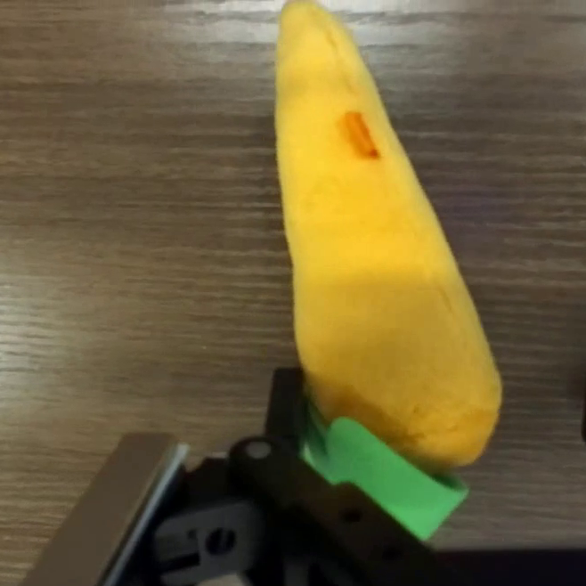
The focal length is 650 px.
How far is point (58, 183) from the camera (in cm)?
18.4
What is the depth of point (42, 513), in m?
0.212
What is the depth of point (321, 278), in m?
0.147
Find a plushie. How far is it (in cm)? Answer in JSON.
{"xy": [384, 250], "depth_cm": 14.3}
